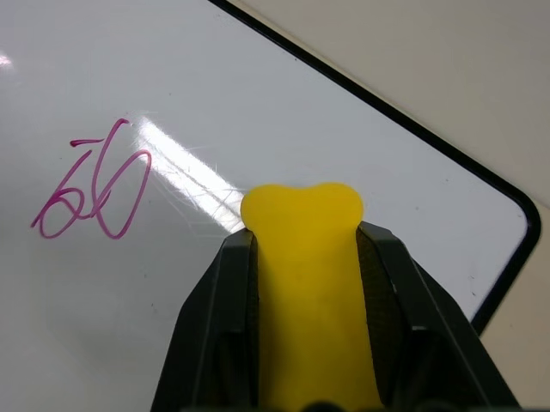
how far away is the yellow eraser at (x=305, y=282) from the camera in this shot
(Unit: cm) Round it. 9 cm
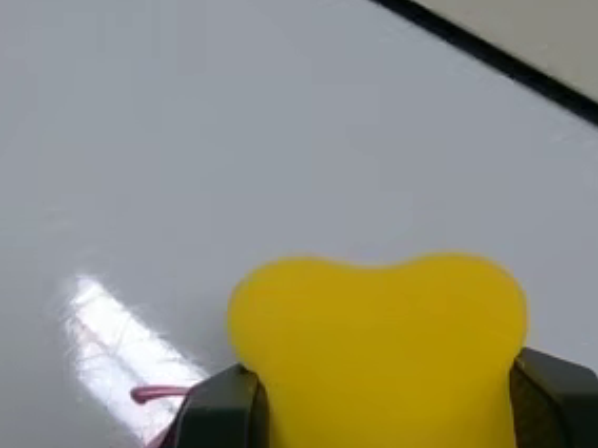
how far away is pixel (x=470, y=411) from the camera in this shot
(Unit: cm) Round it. 9 cm
